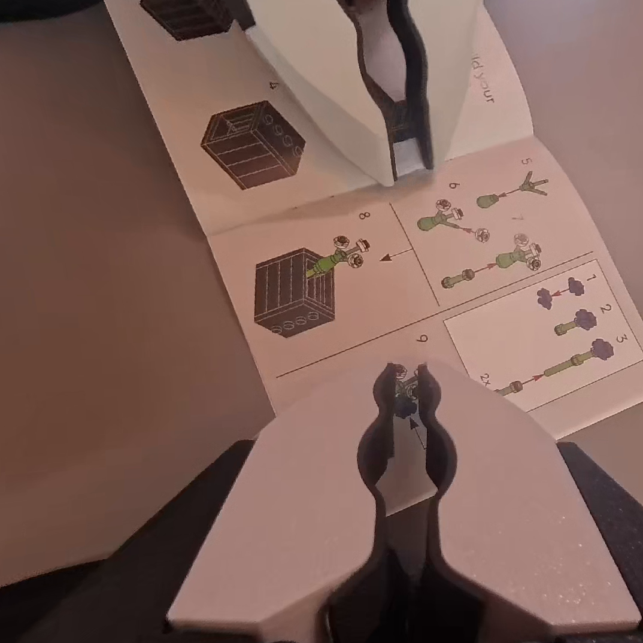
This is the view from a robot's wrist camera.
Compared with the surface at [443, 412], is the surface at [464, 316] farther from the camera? Yes.
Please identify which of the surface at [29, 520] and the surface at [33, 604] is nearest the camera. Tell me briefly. That would be the surface at [33, 604].
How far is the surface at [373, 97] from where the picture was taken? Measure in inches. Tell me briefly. I'd say 6 in.
